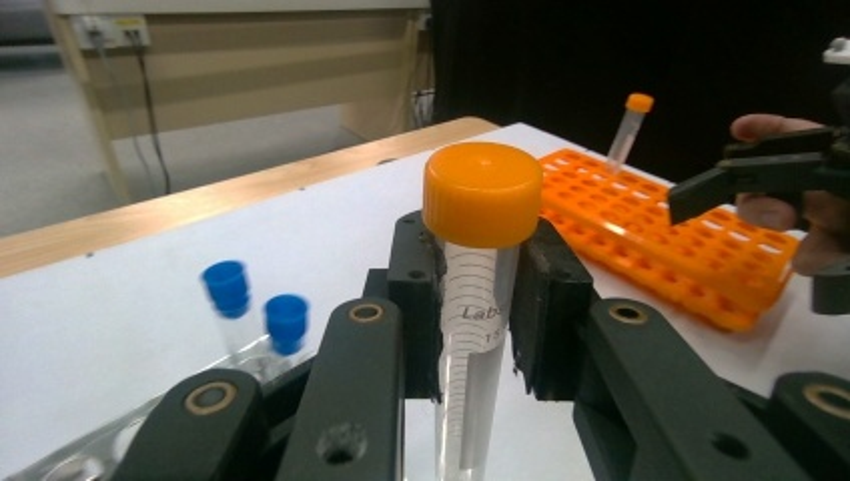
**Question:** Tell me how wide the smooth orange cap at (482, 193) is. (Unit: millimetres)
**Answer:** 22 mm or so.

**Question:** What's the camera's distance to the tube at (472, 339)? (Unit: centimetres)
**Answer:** That's 9.5 cm.

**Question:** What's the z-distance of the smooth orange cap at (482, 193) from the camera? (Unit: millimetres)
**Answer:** Roughly 79 mm from the viewpoint.

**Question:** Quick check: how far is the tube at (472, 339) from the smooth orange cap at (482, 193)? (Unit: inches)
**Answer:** approx 1.4 in

